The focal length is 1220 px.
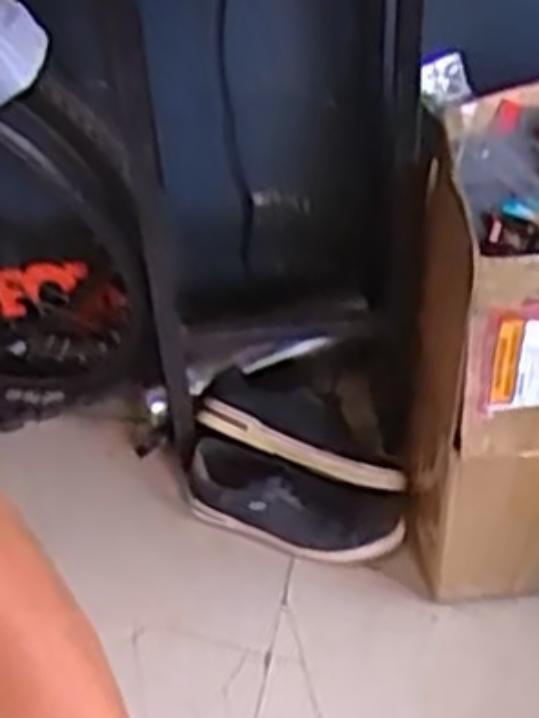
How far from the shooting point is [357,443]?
152.0cm

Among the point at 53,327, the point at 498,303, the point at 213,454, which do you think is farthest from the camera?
the point at 53,327

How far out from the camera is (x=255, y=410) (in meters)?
1.461

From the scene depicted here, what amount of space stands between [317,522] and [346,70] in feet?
1.665

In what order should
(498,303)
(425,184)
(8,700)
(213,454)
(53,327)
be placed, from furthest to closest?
(53,327) > (213,454) > (425,184) > (498,303) > (8,700)

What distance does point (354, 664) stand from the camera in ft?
4.458

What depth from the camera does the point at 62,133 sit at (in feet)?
4.544

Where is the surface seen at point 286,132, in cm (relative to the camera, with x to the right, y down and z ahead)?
(2.1, -26.2, 145.7)

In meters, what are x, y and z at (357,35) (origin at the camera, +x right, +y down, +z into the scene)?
(0.087, -0.313, 1.225)

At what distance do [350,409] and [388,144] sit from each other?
37.7cm

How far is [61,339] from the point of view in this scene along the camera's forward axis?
164.5 cm

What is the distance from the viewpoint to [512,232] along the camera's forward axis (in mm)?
1202

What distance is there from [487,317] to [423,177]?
0.231 m

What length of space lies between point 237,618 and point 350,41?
64.5 cm

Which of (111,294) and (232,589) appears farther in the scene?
(111,294)

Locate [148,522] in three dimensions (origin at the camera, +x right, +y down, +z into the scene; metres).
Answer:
(-0.147, 0.199, 1.480)

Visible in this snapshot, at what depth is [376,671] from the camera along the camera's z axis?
1.351 m

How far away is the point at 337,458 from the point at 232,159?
38.4cm

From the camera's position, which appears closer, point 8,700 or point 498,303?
point 8,700

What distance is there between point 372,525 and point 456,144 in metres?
0.452

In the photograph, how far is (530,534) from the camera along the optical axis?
131.3cm

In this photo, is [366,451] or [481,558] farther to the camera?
[366,451]

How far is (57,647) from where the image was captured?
421 mm
